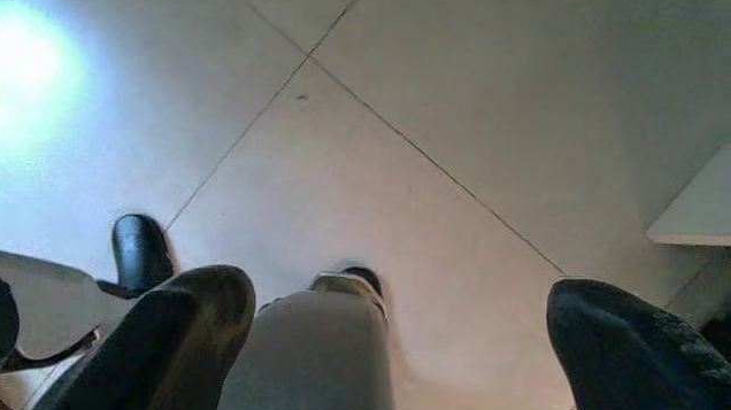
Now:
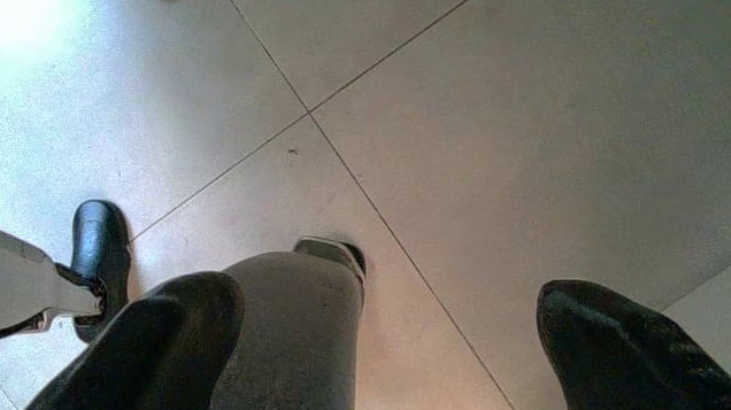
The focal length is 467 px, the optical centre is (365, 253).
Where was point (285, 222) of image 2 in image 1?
[312, 168]
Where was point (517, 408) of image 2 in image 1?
hidden
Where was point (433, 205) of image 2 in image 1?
[453, 112]
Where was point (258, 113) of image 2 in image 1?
[259, 69]
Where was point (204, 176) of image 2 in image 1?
[222, 145]
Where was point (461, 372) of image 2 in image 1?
[525, 272]
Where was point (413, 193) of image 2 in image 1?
[429, 106]
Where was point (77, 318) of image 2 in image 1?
hidden
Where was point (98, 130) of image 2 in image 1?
[112, 128]
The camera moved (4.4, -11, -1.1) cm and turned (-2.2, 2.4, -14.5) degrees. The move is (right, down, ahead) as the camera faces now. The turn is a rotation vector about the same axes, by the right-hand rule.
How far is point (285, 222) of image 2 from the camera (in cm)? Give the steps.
In image 1: (312, 168)
Lens distortion: small
Corrected for the turn = (312, 168) rotated by (2.2, -2.4, 14.5) degrees = (317, 136)
Shift in y = 136 − 222 = -86 px
Pixels from centre = 136 − 253 = -117 px
Depth = (focal length × move down − pixels from centre × move ahead) / shift = (467 × (-11) − (-117) × (-1.1)) / (-86) = (-5137 − 128.7) / (-86) = -5265.7 / (-86) = 61.2 cm
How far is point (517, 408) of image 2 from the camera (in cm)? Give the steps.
In image 1: hidden, so can't triangulate
Depth ≈ 64.2 cm
